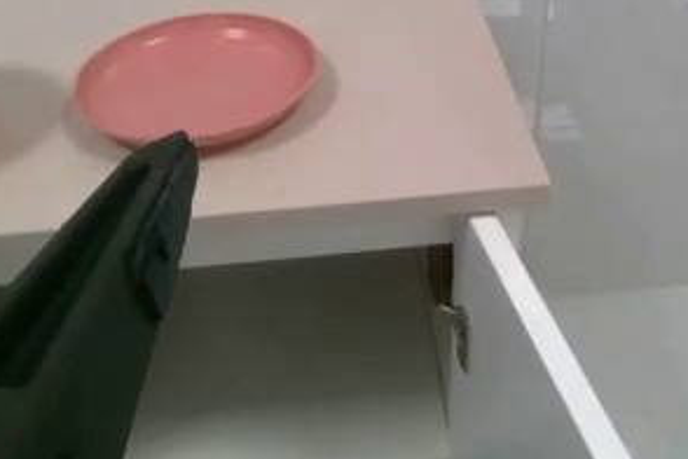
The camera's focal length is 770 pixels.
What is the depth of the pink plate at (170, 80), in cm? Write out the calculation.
True size: about 16.2 cm
Opposite edges: (78, 80), (312, 80)
Size in pixels = 312 - 78 = 234 px
Depth = focal length * true size / size in pixels = 770 * 16.2 / 234 = 53.3 cm
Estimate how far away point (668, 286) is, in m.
1.294
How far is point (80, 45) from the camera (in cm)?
59.5
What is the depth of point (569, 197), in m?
1.297
